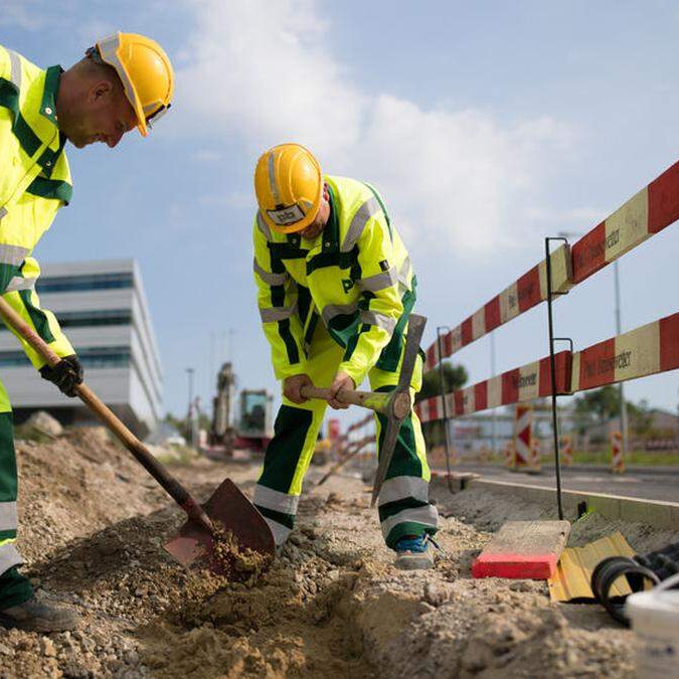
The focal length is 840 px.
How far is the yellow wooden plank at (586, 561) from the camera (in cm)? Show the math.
Opposite edges: (548, 589), (631, 589)
Real span ≈ 32.1 cm
Span in the image = 631 − 548 = 83 px
Distance = focal length × real span / span in the image = 840 × 32.1 / 83 = 324.9 cm
